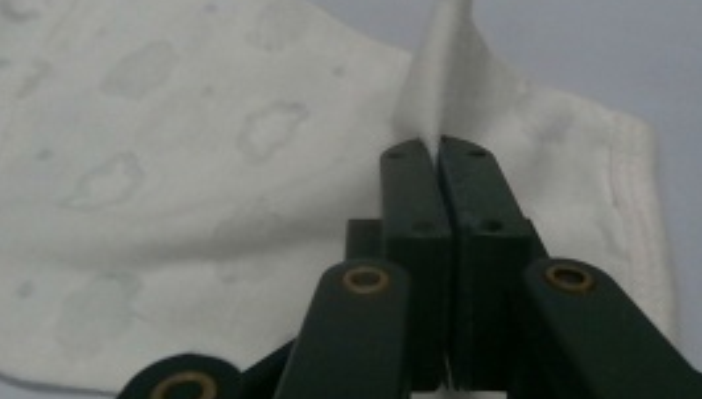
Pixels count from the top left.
Query: What distance separates pixel (67, 6) from the camera, in cm? Reply in plain English.
Result: About 15.9 cm from the camera.
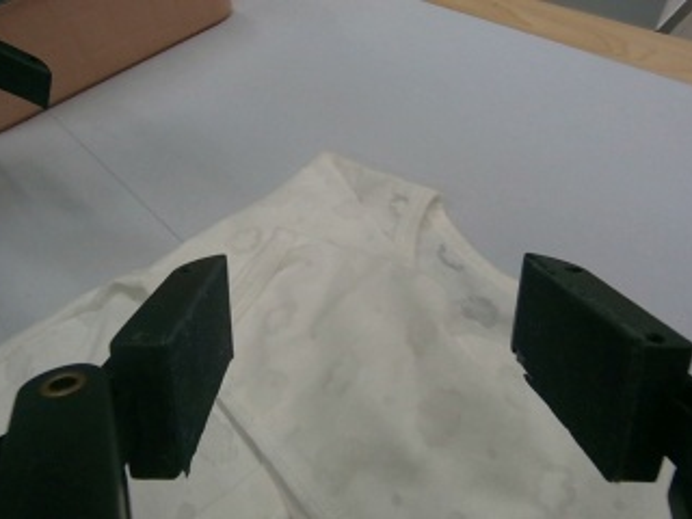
Query: What distance separates pixel (511, 81) from the camera, in cm? Reply in plain English.
Result: About 31.9 cm from the camera.
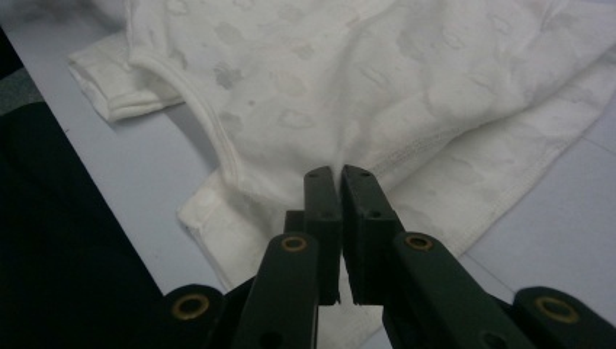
Query: What distance separates pixel (250, 48) from the camera, in cm? Reply in plain English.
Result: About 17.5 cm from the camera.
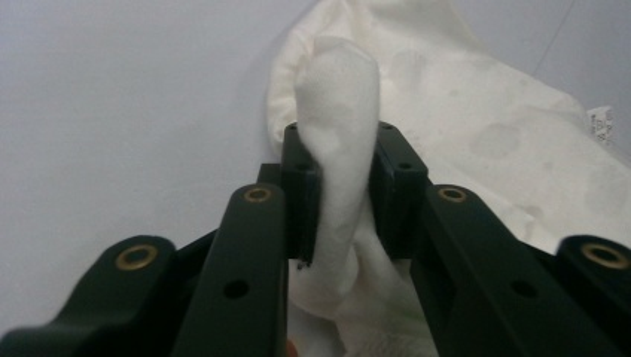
Query: What distance separates pixel (20, 98) from the camera, in cm? Reply in plain English.
Result: About 9.9 cm from the camera.
